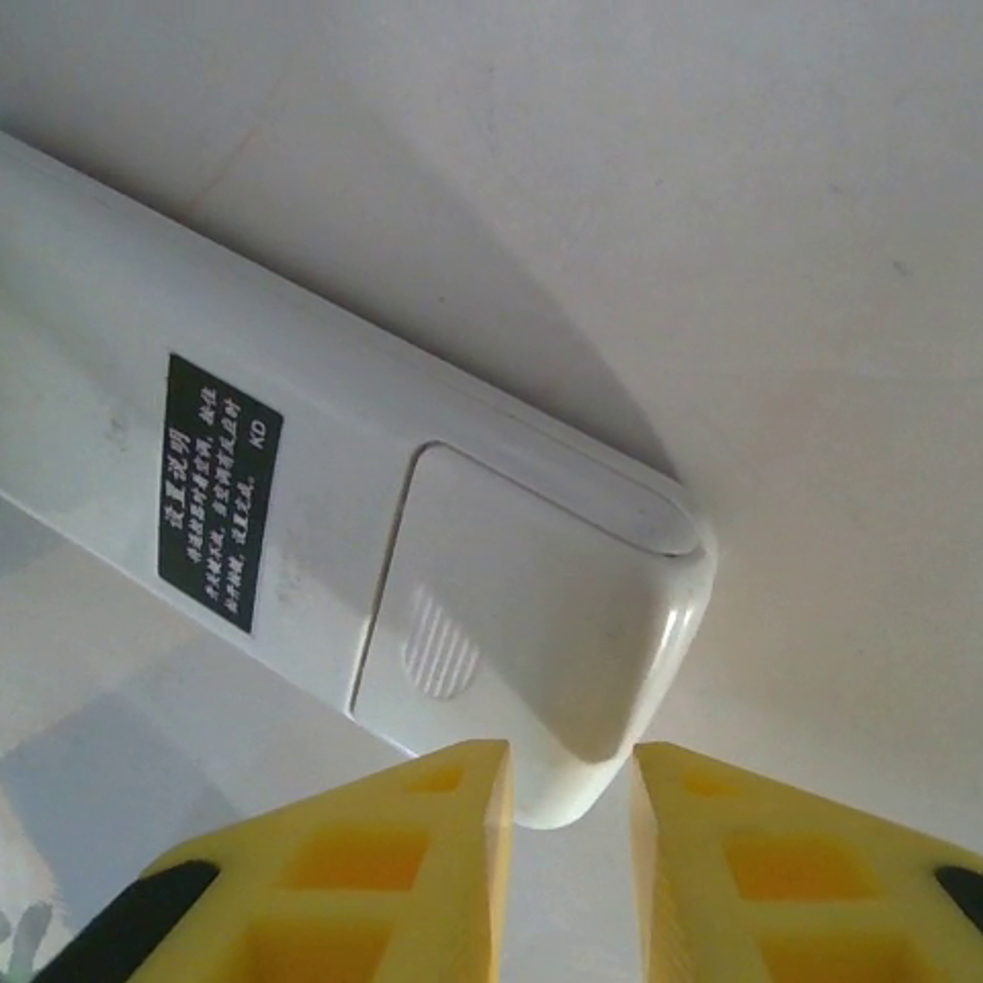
Operator: Where's the remote control seen at (351, 461) relative to the claw, left or right?
A: left
B: right
Robot: A: left
Operator: I'd like the distance from the camera to the remote control seen at (351, 461).
A: 2.7 centimeters
B: 4.0 centimeters
C: 9.1 centimeters
D: 6.1 centimeters
Robot: C: 9.1 centimeters
Operator: whats the distance gripper tips -> the battery cover seen at (504, 615)
A: 3.4 centimeters
B: 2.1 centimeters
Robot: B: 2.1 centimeters
